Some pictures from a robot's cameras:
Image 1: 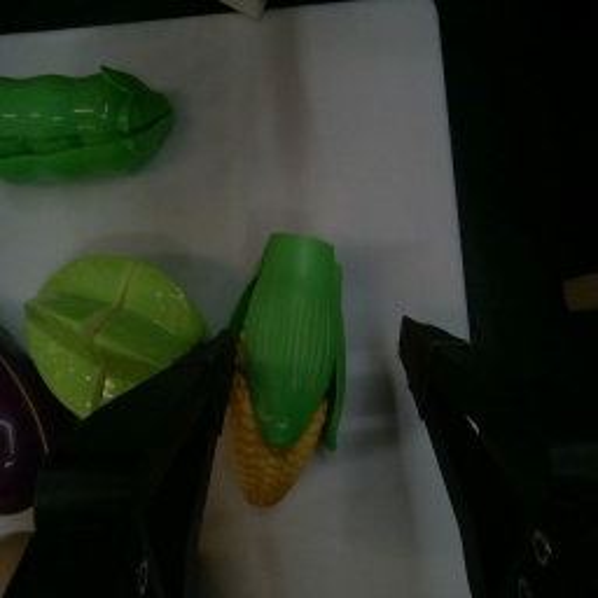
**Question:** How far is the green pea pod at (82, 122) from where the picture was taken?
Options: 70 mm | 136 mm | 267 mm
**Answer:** 136 mm

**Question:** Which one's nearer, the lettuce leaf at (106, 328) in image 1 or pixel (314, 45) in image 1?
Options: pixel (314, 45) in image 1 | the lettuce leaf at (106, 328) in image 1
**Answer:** the lettuce leaf at (106, 328) in image 1

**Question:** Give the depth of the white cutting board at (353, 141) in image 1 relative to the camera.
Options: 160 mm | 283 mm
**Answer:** 160 mm

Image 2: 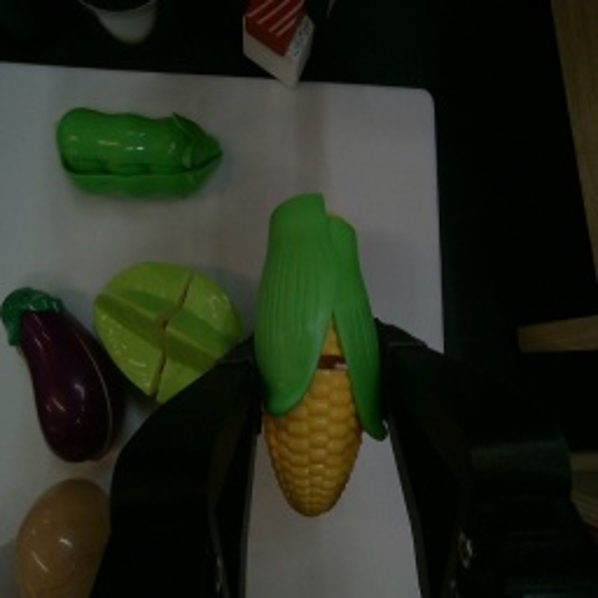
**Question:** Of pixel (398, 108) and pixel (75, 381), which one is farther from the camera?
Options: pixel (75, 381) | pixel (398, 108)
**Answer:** pixel (398, 108)

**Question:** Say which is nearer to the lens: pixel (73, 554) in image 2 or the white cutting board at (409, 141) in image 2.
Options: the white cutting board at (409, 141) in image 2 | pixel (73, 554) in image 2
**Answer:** pixel (73, 554) in image 2

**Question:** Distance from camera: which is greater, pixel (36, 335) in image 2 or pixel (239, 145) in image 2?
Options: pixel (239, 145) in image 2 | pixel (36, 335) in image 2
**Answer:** pixel (239, 145) in image 2

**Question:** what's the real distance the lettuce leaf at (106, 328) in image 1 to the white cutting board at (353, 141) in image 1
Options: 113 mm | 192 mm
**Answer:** 113 mm

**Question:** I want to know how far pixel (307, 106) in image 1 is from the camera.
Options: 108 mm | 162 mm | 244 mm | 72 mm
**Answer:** 162 mm

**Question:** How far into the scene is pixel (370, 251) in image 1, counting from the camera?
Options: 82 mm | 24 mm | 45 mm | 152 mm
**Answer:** 152 mm

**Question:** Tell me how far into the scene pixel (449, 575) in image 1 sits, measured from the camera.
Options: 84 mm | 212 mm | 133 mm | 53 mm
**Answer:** 133 mm

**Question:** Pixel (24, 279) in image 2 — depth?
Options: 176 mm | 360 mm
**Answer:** 176 mm

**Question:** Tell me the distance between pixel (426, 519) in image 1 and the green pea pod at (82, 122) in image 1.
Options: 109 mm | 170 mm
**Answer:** 170 mm

